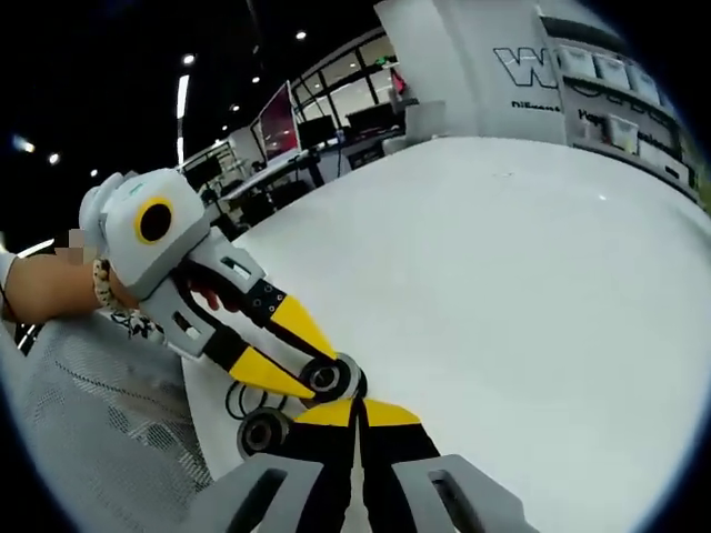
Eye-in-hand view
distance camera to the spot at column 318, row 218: 0.421 m
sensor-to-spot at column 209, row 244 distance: 0.135 m
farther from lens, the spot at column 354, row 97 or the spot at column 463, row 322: The spot at column 354, row 97
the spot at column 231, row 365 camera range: 0.114 m
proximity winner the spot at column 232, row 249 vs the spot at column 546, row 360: The spot at column 546, row 360
